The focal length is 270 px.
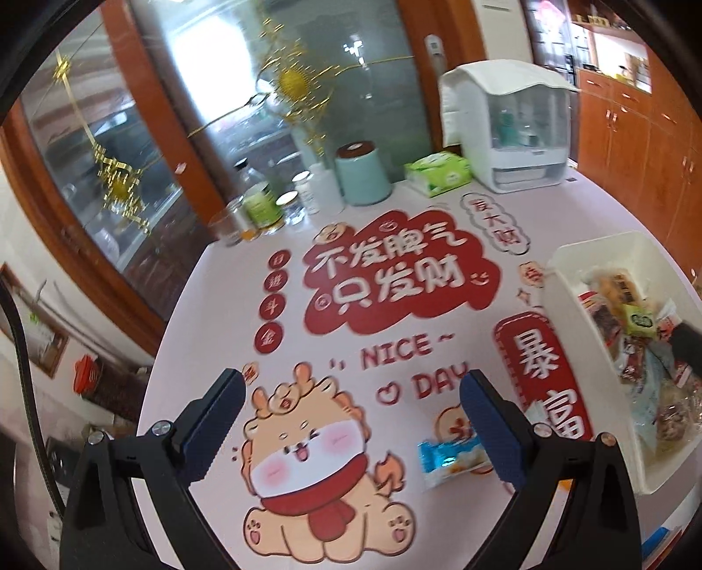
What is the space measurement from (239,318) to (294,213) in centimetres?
30.9

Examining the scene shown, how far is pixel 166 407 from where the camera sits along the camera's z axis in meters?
0.380

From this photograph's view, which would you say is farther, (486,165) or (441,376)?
(486,165)

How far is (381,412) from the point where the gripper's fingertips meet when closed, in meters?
0.197

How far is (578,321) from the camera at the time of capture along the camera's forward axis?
0.217m

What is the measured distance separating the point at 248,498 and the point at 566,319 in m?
0.447

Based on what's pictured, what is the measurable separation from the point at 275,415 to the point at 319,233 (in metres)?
0.394

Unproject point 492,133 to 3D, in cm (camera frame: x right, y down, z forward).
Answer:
(28.2, -32.2, 40.3)

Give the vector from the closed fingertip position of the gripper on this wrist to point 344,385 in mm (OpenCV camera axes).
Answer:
(-6, 78, 203)

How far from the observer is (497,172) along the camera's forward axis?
1.531ft

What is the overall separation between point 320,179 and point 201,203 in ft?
1.165

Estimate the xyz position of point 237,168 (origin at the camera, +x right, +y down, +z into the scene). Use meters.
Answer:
(-0.260, -0.300, 0.539)

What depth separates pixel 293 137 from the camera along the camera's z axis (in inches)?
22.69

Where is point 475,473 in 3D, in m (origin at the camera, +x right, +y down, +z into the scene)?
(0.132, 0.184, 0.215)

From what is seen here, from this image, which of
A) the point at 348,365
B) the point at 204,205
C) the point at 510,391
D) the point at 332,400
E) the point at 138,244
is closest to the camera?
the point at 510,391

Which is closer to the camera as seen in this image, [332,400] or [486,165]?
[332,400]

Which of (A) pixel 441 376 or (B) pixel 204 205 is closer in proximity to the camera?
(A) pixel 441 376

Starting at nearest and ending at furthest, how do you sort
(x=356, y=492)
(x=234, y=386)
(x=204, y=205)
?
(x=234, y=386) → (x=356, y=492) → (x=204, y=205)

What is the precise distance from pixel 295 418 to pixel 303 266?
11.73 inches

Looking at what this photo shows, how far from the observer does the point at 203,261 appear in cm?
68.1

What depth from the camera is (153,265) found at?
1267 mm

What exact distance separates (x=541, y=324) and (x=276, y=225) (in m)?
0.606

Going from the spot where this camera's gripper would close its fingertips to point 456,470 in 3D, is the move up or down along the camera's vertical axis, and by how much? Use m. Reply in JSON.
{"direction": "down", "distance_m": 0.136}

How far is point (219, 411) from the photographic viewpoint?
0.276 feet

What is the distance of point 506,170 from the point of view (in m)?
0.461

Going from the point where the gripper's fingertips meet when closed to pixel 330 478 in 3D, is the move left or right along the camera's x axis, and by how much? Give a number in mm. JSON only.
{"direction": "left", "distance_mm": 21}

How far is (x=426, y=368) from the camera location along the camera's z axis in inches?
12.49
